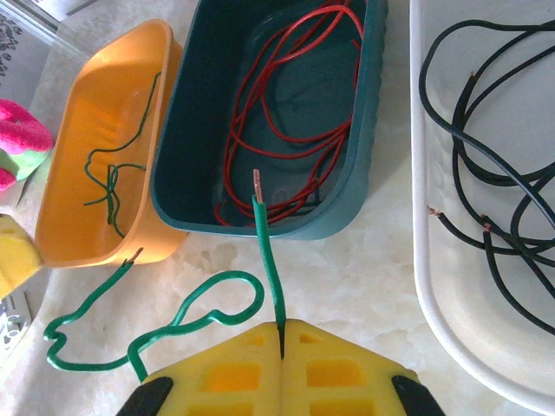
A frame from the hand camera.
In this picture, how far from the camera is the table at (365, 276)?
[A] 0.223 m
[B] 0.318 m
A
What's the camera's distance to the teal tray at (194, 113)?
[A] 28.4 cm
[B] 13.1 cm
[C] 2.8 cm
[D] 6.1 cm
A
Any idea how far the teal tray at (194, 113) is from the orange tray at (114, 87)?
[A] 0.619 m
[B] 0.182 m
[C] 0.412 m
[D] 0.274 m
B
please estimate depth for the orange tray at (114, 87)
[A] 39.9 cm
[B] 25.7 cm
A
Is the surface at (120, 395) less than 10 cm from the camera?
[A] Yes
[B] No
B
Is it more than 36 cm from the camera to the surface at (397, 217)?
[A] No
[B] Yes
A
